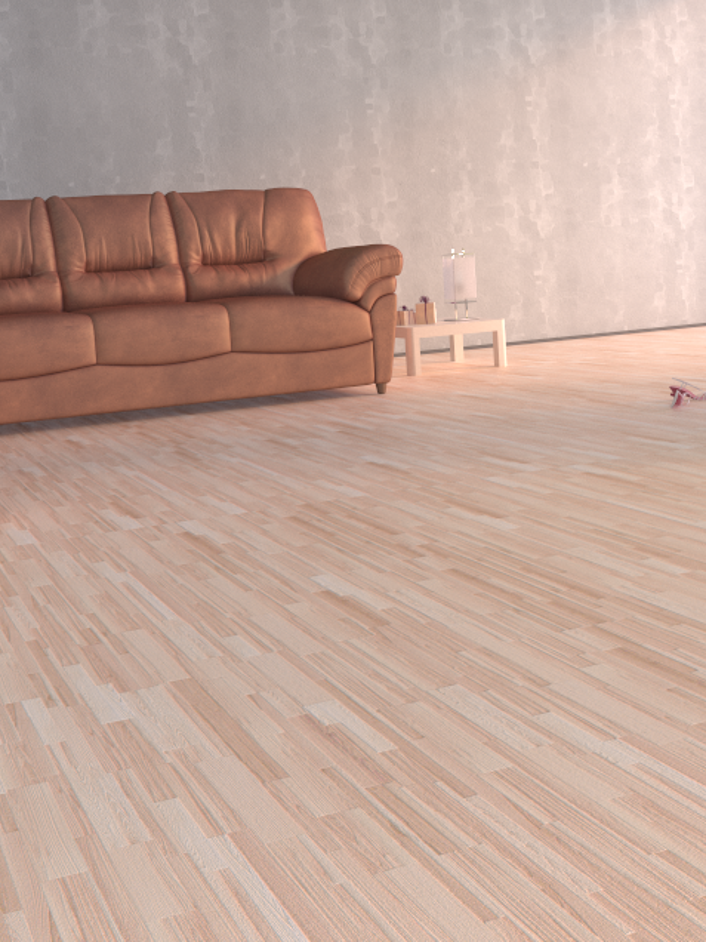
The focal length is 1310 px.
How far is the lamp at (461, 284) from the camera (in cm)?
681.2
